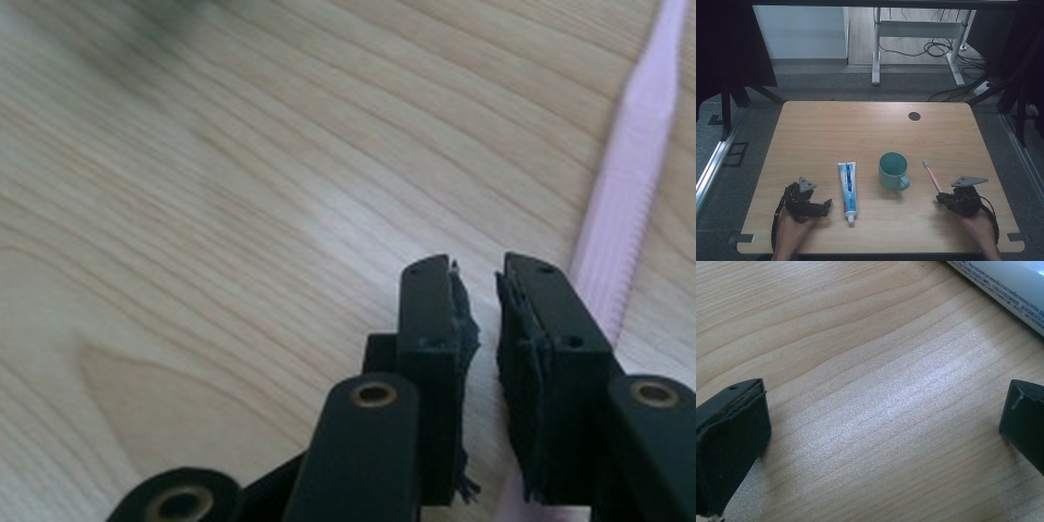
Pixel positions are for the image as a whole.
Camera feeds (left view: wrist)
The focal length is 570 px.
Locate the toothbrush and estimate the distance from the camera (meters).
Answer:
[639, 140], 0.124 meters

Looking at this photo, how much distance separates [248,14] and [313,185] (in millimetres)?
64

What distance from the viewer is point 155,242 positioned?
143 mm

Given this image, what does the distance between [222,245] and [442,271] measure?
0.065m

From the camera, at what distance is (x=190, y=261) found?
139 millimetres

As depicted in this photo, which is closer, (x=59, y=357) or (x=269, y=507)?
(x=269, y=507)

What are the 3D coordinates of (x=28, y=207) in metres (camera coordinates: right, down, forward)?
(-0.079, -0.013, 0.156)

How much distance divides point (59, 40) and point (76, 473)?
0.414 feet

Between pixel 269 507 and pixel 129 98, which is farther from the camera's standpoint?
pixel 129 98

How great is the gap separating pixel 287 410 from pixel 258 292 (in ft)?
0.091

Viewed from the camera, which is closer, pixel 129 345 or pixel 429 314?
pixel 429 314

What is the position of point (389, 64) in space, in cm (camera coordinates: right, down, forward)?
(1.2, -5.2, 15.1)

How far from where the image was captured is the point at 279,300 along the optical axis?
12.9 cm

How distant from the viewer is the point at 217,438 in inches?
4.69

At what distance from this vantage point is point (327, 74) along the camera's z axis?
0.154 metres

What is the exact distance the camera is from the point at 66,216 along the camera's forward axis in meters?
0.152

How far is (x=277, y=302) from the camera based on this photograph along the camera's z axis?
129mm

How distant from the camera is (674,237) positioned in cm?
11.4
